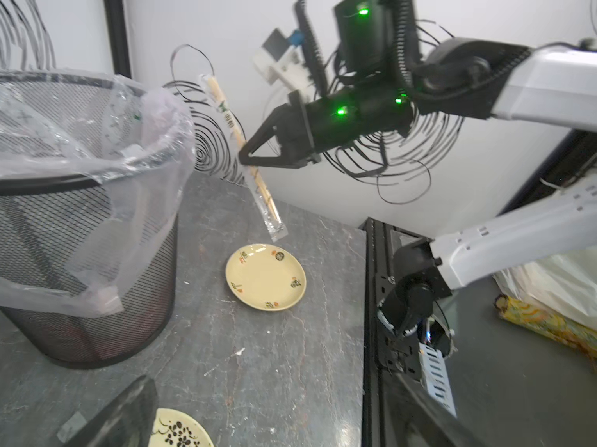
- In a straight line, how far is the small pale plate at 266,280 from the fingertips in meters?
= 0.398
